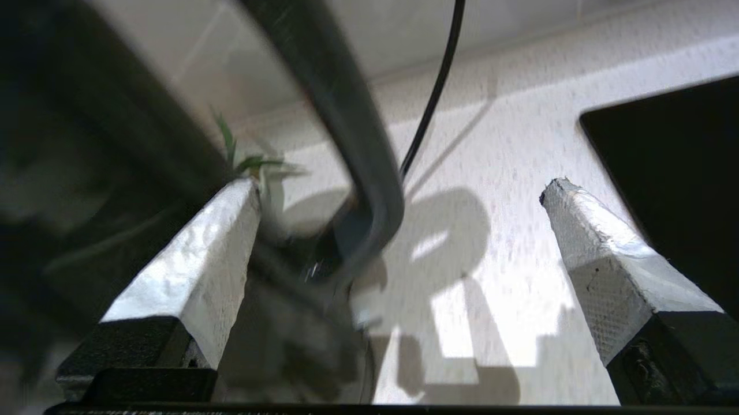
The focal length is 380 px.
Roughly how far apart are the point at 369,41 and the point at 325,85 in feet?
0.820

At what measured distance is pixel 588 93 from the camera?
323 millimetres

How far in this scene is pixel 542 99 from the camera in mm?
340

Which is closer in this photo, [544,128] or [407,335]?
[407,335]

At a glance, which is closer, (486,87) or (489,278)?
(489,278)

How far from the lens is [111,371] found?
61 mm

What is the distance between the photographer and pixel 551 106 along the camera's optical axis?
1.082 feet

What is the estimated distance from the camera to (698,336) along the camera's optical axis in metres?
0.065

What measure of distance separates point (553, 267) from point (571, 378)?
6.7 cm

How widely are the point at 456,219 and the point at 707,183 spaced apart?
15.5 cm

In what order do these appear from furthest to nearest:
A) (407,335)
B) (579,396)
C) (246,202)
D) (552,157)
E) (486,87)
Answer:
(486,87) → (552,157) → (407,335) → (579,396) → (246,202)

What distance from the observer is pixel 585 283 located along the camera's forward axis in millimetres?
95

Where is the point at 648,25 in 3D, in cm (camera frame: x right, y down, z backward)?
(22.3, -15.1, -30.0)

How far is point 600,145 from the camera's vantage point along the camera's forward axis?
276mm

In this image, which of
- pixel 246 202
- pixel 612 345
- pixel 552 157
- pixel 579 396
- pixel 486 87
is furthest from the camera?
pixel 486 87

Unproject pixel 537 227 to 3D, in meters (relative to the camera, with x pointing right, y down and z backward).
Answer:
(0.112, 0.010, -0.253)

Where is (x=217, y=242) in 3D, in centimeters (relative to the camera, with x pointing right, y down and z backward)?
(-3.6, 0.7, -8.9)

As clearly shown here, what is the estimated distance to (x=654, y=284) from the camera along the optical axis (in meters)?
0.075

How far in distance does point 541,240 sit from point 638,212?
60 millimetres

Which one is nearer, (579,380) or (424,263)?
(579,380)

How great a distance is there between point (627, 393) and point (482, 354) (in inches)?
5.52

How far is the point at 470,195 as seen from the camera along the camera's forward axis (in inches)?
11.37

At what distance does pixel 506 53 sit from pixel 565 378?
27.3 cm
